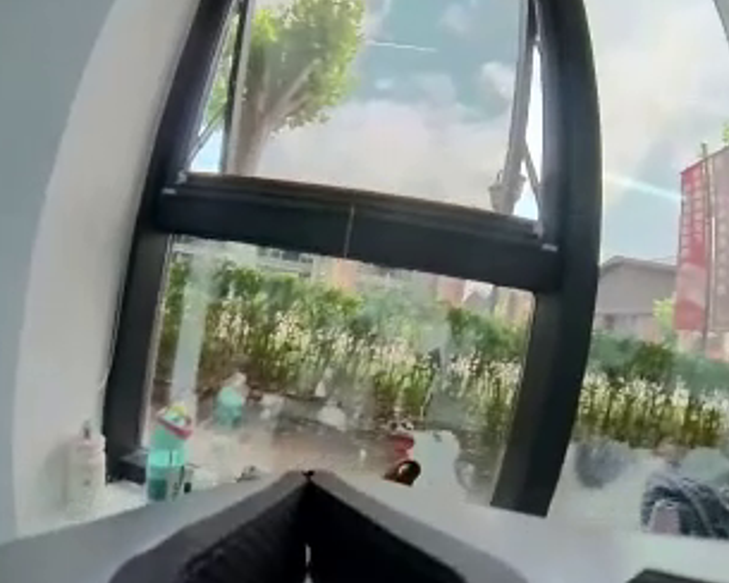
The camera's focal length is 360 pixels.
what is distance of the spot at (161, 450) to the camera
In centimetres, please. 55.3
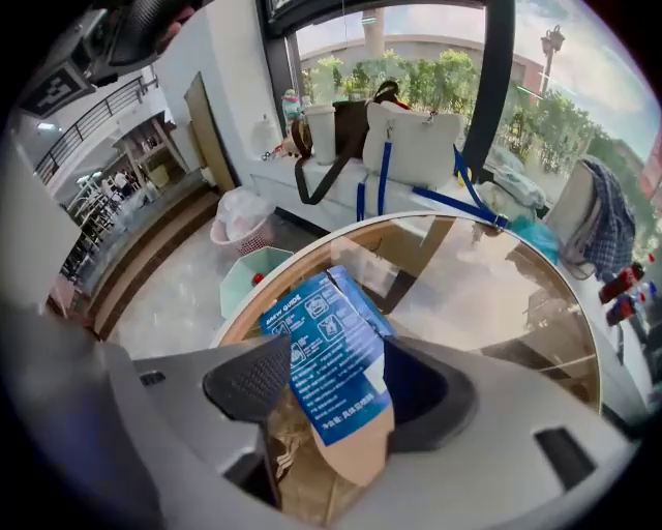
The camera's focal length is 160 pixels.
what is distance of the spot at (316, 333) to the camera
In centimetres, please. 11.3
